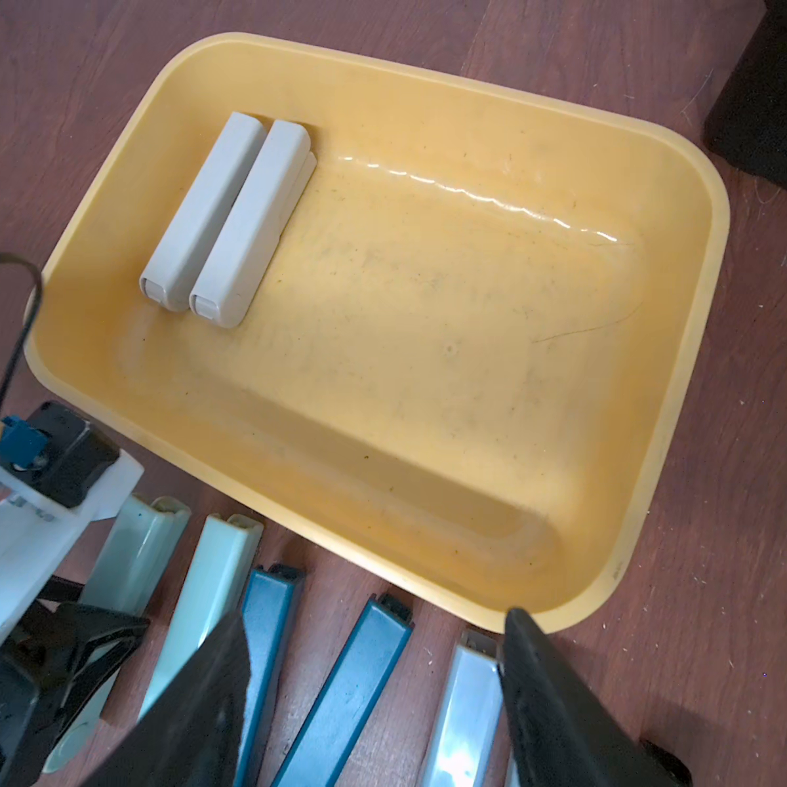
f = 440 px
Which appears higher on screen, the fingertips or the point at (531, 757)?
the fingertips

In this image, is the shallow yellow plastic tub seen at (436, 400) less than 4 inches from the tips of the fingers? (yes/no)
no

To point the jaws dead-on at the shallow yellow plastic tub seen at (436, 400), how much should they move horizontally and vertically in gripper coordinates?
1.3 inches to the right and 1.7 inches down

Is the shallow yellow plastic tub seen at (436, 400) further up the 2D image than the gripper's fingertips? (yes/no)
yes

